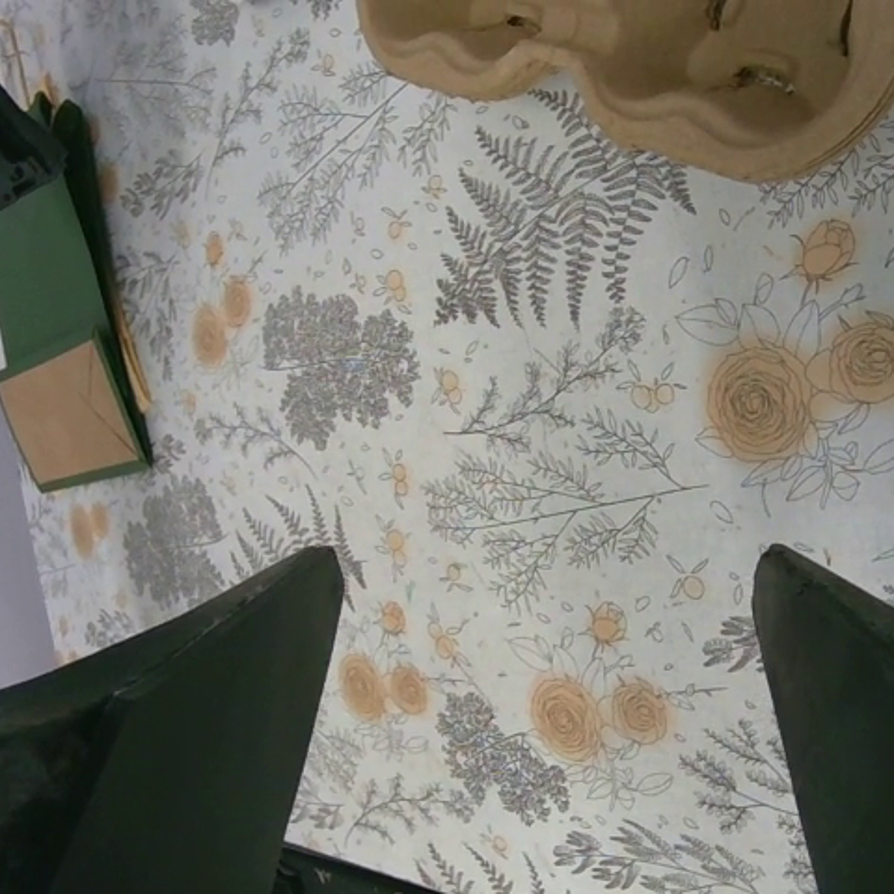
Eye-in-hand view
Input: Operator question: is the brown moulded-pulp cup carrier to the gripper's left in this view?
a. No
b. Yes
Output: a
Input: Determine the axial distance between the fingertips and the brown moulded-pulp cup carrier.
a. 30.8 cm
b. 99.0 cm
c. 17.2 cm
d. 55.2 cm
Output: c
